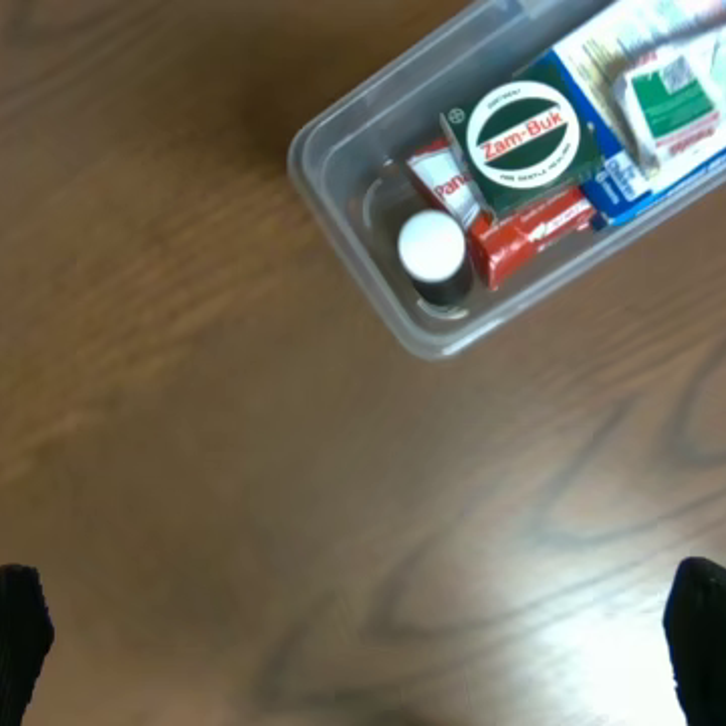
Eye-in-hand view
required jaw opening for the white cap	1.2 inches
